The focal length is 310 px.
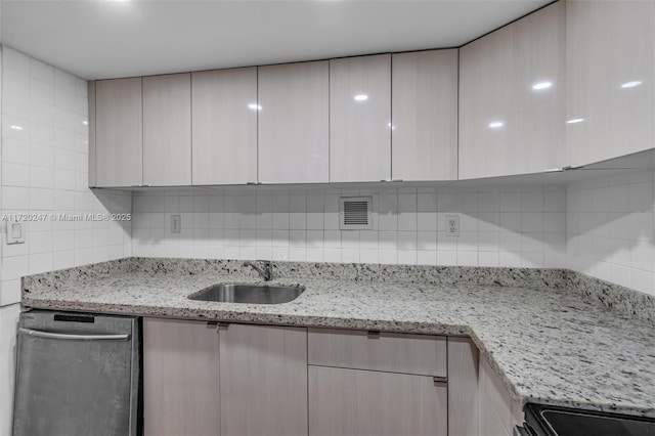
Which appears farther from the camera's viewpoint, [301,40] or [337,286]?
[337,286]

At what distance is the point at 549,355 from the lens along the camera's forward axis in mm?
941

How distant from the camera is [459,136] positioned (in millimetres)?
1563

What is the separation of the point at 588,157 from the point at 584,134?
8 centimetres

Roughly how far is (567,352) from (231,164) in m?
1.69

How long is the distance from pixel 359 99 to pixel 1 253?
75.9 inches

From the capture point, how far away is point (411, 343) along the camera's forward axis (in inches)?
49.9

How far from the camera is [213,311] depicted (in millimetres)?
1404

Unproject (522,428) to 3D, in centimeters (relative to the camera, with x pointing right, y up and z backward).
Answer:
(49, -53, -79)

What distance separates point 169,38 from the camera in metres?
1.49

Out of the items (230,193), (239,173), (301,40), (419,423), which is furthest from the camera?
(230,193)

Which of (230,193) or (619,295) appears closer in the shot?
(619,295)

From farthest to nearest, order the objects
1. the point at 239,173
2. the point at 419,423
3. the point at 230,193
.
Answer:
the point at 230,193, the point at 239,173, the point at 419,423

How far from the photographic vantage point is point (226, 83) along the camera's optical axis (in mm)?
1795

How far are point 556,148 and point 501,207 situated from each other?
0.62 m

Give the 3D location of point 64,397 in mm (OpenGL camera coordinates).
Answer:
(-1287, -881, -1532)

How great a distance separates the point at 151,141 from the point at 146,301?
961 mm

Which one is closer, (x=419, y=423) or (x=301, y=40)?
(x=419, y=423)

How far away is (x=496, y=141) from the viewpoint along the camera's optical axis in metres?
1.42

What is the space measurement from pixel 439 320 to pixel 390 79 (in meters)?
1.19

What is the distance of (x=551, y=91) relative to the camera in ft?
4.08

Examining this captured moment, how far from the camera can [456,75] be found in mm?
1566

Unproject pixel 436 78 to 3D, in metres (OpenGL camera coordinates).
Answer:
(0.55, 0.71, -1.58)
